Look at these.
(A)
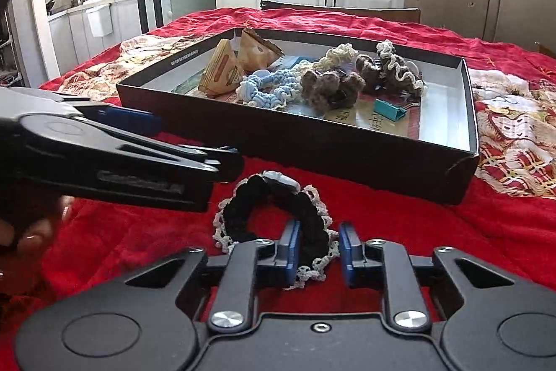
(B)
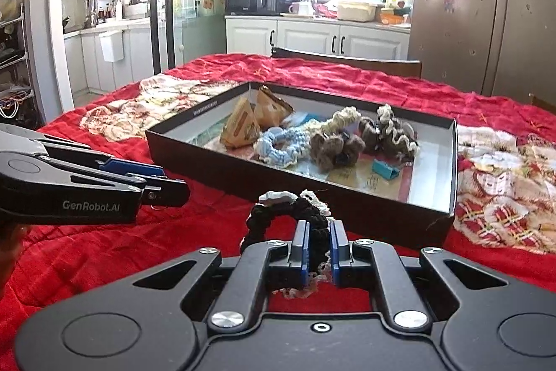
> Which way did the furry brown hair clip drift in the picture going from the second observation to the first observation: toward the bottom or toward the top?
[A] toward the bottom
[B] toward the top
B
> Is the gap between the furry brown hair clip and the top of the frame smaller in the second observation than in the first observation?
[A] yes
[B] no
B
